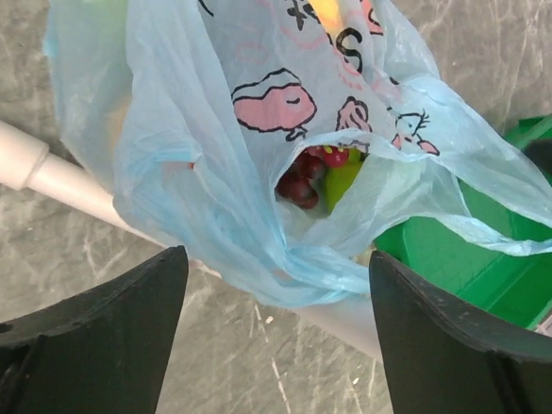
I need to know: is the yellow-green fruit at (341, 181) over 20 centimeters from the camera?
yes
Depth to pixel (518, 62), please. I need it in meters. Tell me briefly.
From where the picture was taken, pixel (518, 62) is about 0.553 meters away.
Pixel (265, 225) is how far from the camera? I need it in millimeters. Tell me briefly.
The range from the camera to pixel (265, 225) is 171 millimeters.
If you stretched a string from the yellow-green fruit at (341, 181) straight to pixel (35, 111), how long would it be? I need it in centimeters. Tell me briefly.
The distance separating the yellow-green fruit at (341, 181) and pixel (35, 111) is roughly 22.8 centimeters.
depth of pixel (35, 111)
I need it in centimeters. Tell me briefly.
The estimated depth of pixel (35, 111) from the camera is 27.2 centimeters.
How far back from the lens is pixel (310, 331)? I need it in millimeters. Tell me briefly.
The depth of pixel (310, 331) is 405 millimeters.
